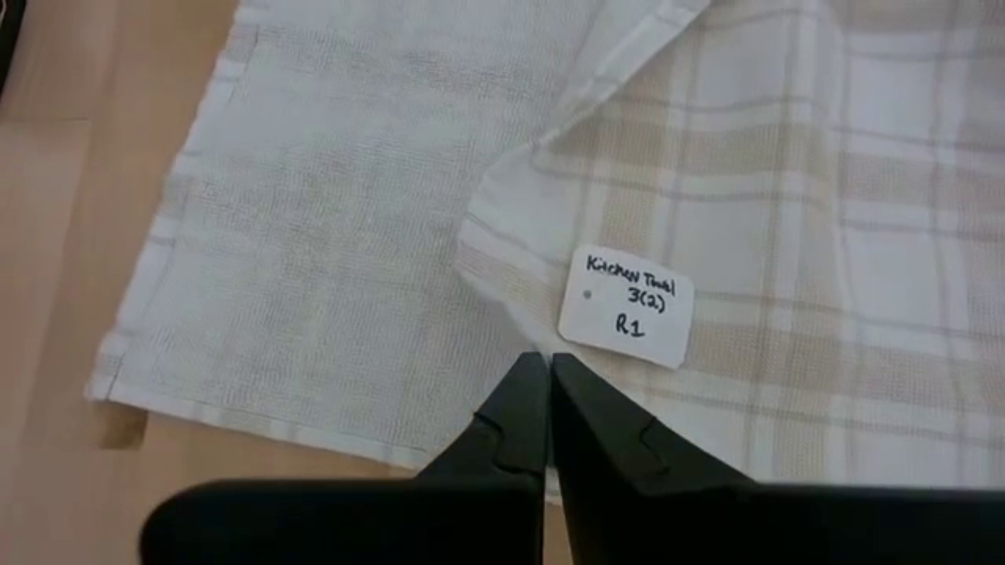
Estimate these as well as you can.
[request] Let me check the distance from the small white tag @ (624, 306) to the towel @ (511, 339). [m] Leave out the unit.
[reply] 0.043
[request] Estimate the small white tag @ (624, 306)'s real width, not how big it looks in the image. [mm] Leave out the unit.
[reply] 47
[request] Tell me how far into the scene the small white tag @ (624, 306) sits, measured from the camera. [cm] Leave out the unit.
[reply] 18.4
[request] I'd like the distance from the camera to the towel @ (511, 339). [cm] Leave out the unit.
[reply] 18.8
